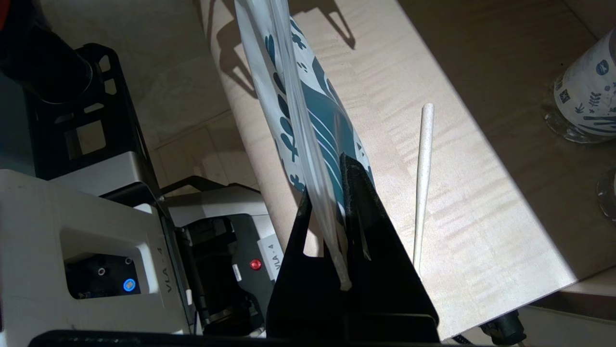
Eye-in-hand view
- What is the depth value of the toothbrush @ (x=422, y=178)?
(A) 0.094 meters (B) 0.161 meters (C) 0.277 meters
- C
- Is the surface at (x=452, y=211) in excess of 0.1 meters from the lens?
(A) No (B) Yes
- B
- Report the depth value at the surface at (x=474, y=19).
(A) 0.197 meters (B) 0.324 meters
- B
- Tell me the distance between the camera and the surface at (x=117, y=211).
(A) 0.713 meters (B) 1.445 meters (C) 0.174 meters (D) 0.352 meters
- D
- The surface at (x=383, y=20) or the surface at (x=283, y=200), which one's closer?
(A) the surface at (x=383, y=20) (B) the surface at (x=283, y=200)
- B
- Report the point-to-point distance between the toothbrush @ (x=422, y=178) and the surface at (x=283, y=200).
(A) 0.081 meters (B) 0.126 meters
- B
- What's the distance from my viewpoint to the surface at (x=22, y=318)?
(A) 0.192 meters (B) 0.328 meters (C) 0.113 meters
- A
